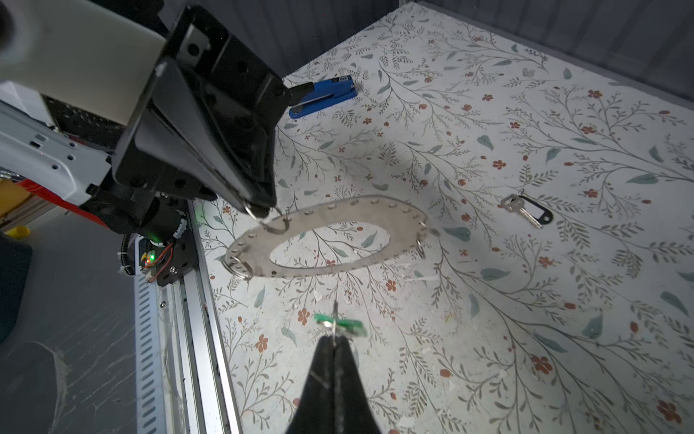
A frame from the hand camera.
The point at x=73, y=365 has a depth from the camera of 37.3 cm.
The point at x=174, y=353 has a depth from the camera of 34.3 cm.
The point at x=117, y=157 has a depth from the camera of 13.7 cm.
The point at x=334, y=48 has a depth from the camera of 64.1 cm.
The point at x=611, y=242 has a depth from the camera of 28.2 cm.
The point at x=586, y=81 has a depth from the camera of 39.5 cm.
